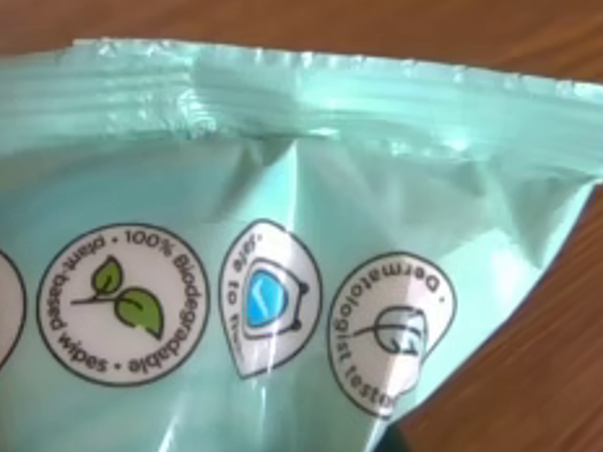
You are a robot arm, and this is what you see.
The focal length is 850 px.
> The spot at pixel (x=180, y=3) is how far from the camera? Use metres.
That's 0.234 m.
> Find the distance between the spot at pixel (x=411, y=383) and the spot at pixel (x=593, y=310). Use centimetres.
32.3 cm or so.
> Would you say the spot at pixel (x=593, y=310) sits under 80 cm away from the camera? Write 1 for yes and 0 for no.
1
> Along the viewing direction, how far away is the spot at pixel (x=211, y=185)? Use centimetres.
The spot at pixel (x=211, y=185) sits about 7.7 cm away.
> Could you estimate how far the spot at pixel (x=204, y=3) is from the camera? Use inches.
Depth: 9.4 in.
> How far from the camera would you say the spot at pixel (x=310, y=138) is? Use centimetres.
I'd say 8.3 cm.
